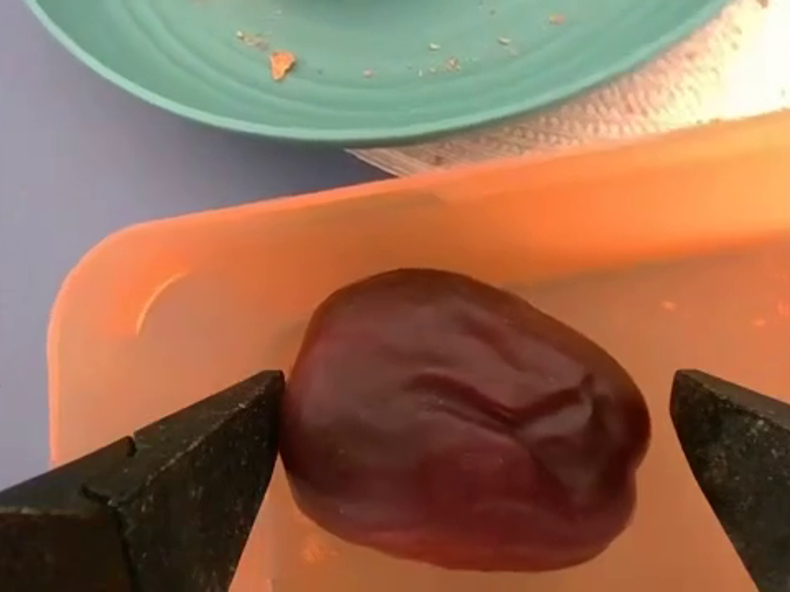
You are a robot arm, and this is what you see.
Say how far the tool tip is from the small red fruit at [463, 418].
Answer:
The fingertips are 2cm from the small red fruit at [463, 418].
